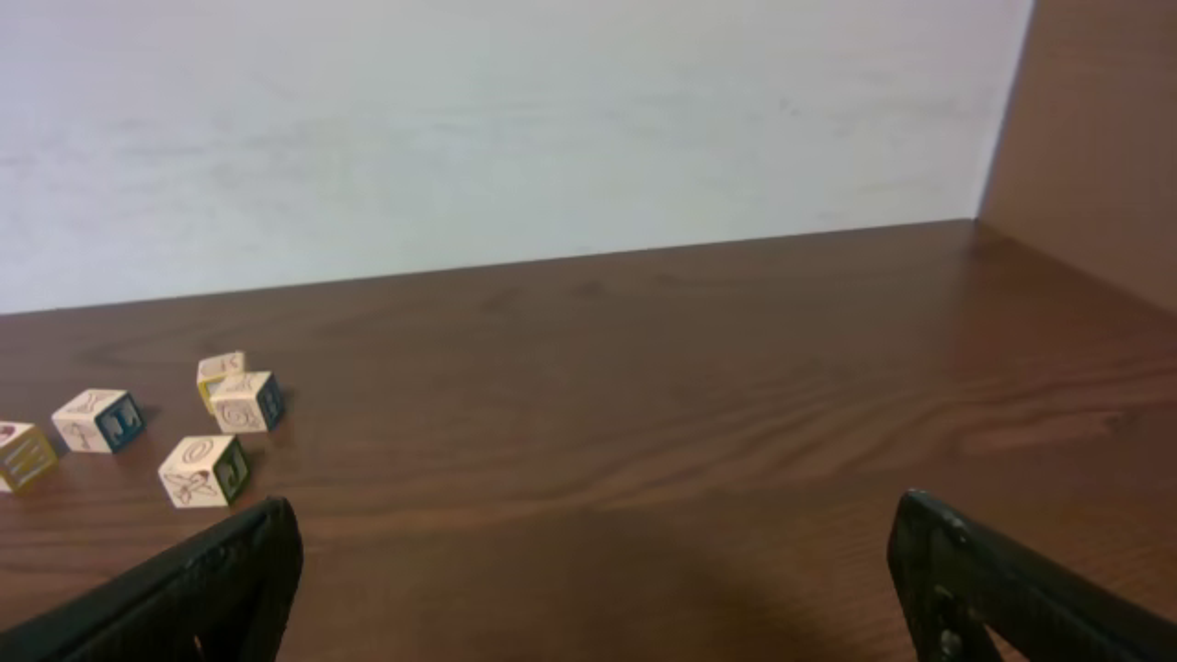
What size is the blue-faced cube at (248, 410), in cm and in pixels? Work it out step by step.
True size ≈ 3.9 cm
Opposite edges: (243, 373), (252, 431)
Size in pixels = sqrt((252 - 243)^2 + (431 - 373)^2) = 59 px
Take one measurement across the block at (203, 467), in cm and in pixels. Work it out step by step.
True size ≈ 4.0 cm
Opposite edges: (202, 436), (205, 505)
Size in pixels = sqrt((205 - 202)^2 + (505 - 436)^2) = 69 px
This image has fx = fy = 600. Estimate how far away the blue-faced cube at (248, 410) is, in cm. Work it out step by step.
Depth = focal length * true size / size in pixels = 600 * 3.9 / 59 = 39.7 cm
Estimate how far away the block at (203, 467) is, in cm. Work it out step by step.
Depth = focal length * true size / size in pixels = 600 * 4.0 / 69 = 34.8 cm
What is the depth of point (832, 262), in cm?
59.6
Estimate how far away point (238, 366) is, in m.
0.411
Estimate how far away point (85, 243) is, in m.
0.542
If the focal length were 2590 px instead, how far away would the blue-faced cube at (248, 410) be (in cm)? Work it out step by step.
Depth = focal length * true size / size in pixels = 2590 * 3.9 / 59 = 171.2 cm
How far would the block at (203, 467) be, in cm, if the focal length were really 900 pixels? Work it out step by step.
Depth = focal length * true size / size in pixels = 900 * 4.0 / 69 = 52.2 cm
